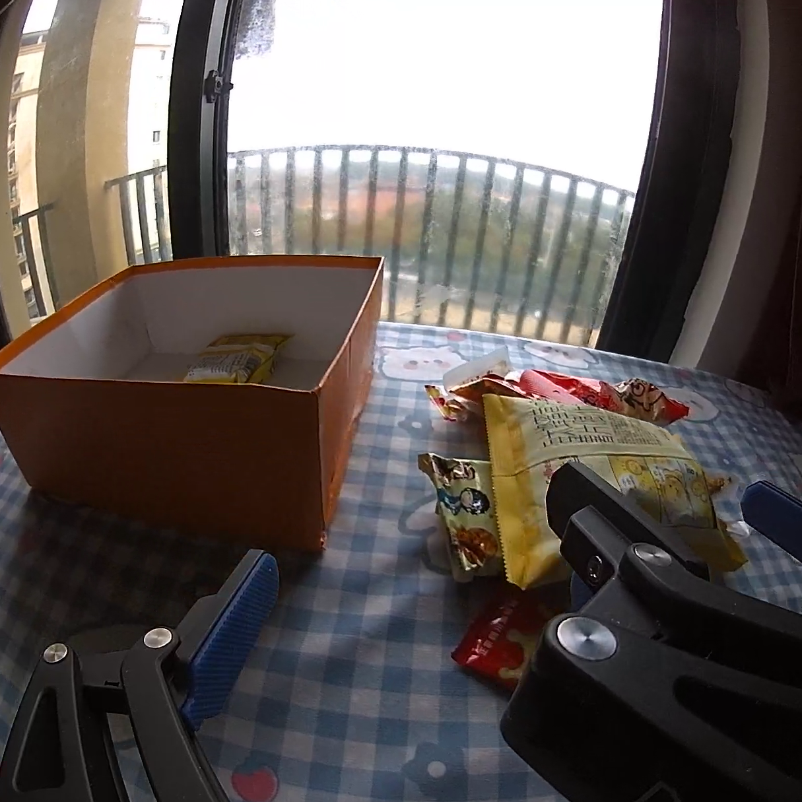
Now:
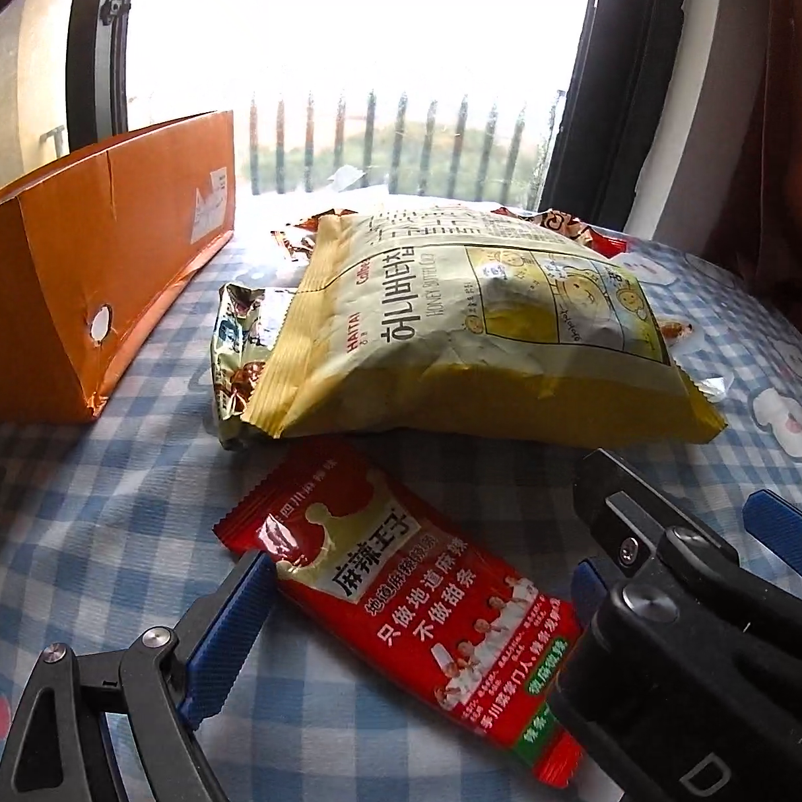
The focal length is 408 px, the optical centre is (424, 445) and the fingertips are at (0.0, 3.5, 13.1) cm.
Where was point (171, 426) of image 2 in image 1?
[397, 563]
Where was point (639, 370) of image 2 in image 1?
[700, 536]
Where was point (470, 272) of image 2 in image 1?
[616, 483]
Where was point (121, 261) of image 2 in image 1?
[343, 424]
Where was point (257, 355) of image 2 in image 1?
[475, 522]
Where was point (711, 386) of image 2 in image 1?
[740, 529]
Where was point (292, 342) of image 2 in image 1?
[510, 521]
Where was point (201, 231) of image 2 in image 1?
[363, 374]
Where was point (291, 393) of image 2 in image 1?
[523, 561]
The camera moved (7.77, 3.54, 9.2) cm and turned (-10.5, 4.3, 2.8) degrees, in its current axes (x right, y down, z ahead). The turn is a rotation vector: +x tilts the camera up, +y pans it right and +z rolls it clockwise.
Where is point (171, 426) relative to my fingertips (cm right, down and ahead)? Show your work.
Same point in image 1: (397, 563)
Lens distortion: too large to triangulate
Depth by eye: about 15.1 cm
Right of the camera: about -10.9 cm
Down from the camera: about -0.8 cm
From the fingertips = (right, down, depth) - fingertips = (-10.9, -0.8, 15.1) - (0.0, 3.5, 13.1) = (-10.9, -4.3, 2.0) cm
If I closed now, would that point be between the fingertips? no
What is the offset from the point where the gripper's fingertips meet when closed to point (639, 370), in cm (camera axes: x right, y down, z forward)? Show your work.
Same point in image 1: (700, 536)
Lens distortion: too large to triangulate
Depth by eye: about 13.0 cm
Right of the camera: about 7.7 cm
Down from the camera: about -2.7 cm
From the fingertips = (right, down, depth) - fingertips = (7.7, -2.7, 13.0) - (0.0, 3.5, 13.1) = (7.7, -6.2, -0.1) cm
If I closed now, would that point be between the fingertips? no
